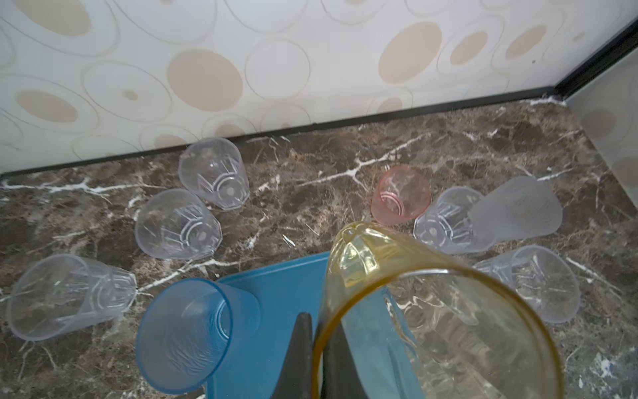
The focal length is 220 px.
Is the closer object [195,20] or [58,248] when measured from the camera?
[195,20]

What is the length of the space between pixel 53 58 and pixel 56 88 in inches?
1.94

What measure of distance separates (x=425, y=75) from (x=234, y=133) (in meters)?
0.385

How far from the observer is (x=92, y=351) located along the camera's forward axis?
30.9 centimetres

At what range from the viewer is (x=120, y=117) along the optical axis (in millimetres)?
365

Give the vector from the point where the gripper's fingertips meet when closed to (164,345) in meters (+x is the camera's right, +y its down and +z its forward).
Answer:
(-0.142, 0.077, 0.115)

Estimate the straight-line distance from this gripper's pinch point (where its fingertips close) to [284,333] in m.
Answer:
0.259

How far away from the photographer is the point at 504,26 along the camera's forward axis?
36.8 centimetres

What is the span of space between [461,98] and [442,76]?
0.098m

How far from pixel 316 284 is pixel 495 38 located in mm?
491

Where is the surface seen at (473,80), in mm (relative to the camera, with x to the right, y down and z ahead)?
(323, -230, 461)

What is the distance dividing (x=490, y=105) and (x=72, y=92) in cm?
73.1

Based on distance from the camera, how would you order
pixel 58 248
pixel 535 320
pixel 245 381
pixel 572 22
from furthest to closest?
pixel 572 22, pixel 58 248, pixel 245 381, pixel 535 320

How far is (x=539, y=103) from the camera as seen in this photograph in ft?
1.570

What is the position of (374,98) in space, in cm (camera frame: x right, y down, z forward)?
(11.7, -19.1, 45.1)

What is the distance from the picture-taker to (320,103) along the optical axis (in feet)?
1.421

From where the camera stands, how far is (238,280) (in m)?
0.339

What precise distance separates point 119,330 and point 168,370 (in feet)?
0.649

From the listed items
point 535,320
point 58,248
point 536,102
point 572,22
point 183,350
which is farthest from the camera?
point 536,102

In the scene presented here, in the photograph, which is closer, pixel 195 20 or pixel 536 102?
pixel 195 20

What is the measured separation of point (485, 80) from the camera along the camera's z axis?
0.467m

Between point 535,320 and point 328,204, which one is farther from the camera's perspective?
point 328,204

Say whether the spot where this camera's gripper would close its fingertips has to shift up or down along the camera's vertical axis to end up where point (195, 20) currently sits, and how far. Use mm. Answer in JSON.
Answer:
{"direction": "up", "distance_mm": 255}

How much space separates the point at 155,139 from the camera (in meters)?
0.418

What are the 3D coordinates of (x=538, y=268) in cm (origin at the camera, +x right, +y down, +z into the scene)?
(30.0, 8.7, 30.2)

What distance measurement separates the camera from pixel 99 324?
320mm

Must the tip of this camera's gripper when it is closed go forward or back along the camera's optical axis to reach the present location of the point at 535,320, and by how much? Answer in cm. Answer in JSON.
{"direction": "back", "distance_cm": 2.4}
